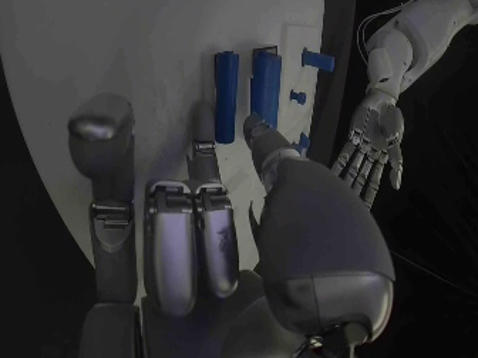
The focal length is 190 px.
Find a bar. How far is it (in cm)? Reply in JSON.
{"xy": [228, 93], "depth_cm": 13.0}
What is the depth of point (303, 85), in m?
0.28
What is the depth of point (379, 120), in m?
0.30
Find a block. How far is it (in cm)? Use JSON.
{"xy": [266, 93], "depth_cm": 15.4}
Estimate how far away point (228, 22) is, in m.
0.14
